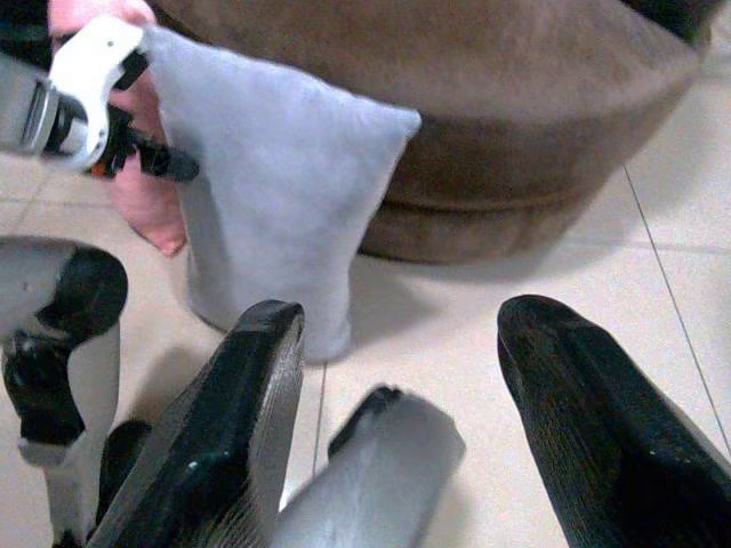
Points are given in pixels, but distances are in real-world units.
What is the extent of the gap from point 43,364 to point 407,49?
453 mm

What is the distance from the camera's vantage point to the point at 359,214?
0.460 meters

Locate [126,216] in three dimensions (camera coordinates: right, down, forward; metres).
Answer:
(-0.378, -0.088, 0.724)

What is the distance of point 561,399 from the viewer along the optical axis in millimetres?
72

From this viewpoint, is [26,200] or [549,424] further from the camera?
[26,200]

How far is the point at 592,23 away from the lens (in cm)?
49.9

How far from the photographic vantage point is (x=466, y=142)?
491mm

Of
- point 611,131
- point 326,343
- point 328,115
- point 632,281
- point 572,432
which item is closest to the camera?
point 572,432

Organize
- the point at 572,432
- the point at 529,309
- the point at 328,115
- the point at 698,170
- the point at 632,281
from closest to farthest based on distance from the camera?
the point at 572,432 < the point at 529,309 < the point at 328,115 < the point at 632,281 < the point at 698,170

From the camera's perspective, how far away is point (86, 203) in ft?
2.696

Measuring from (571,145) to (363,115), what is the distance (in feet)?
0.839

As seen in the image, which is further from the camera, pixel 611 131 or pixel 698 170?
pixel 698 170

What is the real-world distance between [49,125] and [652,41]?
0.598 meters

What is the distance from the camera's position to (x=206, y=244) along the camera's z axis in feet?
1.651

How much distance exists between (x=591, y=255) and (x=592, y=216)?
9.2 centimetres

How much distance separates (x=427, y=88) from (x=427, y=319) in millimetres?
382

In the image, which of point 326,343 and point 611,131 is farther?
point 326,343

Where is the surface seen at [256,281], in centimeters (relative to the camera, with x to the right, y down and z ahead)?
(-11.9, 1.1, 50.6)

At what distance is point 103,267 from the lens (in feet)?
1.450

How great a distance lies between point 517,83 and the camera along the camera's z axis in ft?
1.510

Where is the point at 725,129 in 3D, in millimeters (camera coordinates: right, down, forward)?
(793, -314, 1004)

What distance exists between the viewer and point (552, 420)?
76 mm

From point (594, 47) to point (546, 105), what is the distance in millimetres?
89
